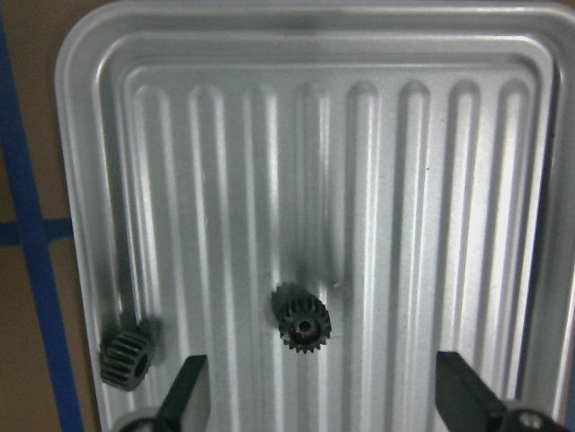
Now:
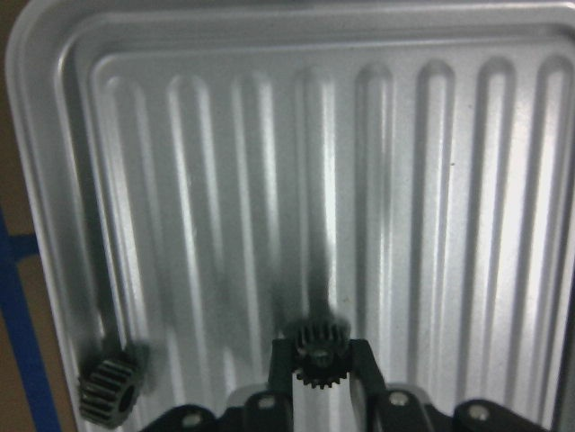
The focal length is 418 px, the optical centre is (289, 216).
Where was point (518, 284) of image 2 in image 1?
[484, 275]
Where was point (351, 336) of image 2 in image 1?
[339, 316]
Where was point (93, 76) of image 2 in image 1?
[126, 83]
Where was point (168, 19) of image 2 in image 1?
[192, 39]
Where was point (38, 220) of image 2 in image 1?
[73, 204]
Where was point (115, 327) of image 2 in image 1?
[132, 303]
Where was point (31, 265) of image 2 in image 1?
[61, 247]
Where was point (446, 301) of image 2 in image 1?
[421, 287]
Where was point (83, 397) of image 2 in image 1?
[103, 361]
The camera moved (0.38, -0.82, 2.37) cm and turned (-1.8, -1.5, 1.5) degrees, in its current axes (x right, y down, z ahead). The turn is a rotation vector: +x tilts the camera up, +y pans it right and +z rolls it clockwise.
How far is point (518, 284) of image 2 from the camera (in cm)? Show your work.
In image 1: (484, 275)
Lens distortion: small
Corrected for the turn = (484, 275) rotated by (1.8, 1.5, -1.5) degrees = (498, 257)
Disparity in y = 257 - 284 = -27 px
Pixels from centre = 257 - 216 = 41 px
Depth = (focal length * move down - pixels from centre * move ahead) / disparity = (418 * (-0.82) - 41 * 2.37) / (-27) = (-342.76 - 97.17) / (-27) = -439.93 / (-27) = 16.3 cm
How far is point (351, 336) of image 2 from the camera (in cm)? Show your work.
In image 1: (339, 316)
Lens distortion: small
Corrected for the turn = (339, 316) rotated by (1.8, 1.5, -1.5) degrees = (352, 301)
Disparity in y = 301 - 336 = -35 px
Pixels from centre = 301 - 216 = 85 px
Depth = (focal length * move down - pixels from centre * move ahead) / disparity = (418 * (-0.82) - 85 * 2.37) / (-35) = (-342.76 - 201.45) / (-35) = -544.21 / (-35) = 15.5 cm
